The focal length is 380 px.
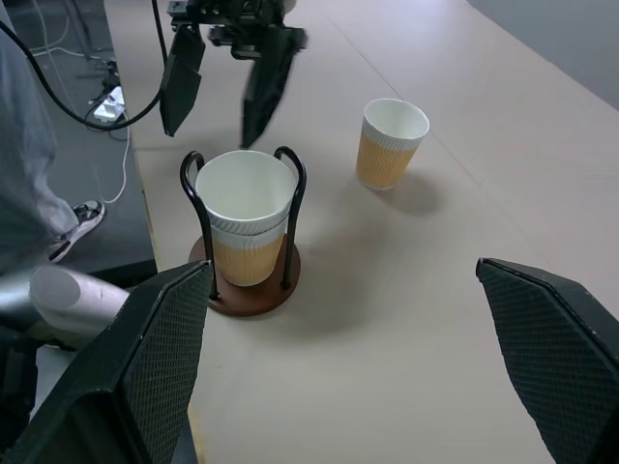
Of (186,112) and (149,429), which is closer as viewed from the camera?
(149,429)

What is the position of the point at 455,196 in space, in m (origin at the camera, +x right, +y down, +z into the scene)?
(0.188, -0.045, 0.475)

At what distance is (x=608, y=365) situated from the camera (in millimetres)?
60

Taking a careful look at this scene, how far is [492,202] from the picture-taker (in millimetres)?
478

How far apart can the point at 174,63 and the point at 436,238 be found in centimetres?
31.5

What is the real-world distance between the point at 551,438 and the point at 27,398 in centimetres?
44.6

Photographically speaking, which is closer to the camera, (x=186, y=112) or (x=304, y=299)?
(x=186, y=112)

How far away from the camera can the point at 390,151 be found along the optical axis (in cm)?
41.0

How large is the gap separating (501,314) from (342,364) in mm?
248

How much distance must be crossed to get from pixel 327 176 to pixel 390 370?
238mm

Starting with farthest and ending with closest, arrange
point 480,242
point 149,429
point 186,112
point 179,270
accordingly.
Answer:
1. point 480,242
2. point 186,112
3. point 179,270
4. point 149,429

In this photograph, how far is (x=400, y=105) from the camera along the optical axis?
1.438ft

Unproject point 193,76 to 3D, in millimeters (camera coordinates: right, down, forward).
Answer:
(-83, -117, 283)

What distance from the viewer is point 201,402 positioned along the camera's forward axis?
291mm

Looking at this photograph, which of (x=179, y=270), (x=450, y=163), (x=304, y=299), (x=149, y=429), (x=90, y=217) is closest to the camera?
(x=149, y=429)

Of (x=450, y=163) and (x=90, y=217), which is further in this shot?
(x=90, y=217)

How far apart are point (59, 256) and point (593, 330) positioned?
133.6 centimetres

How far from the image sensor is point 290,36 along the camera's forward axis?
243 millimetres

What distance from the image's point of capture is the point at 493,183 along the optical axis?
0.502m

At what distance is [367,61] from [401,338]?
0.514m

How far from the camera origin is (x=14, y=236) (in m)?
0.799

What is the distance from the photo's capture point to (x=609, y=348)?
62mm

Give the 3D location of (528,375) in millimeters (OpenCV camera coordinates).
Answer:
(48, 31, 81)
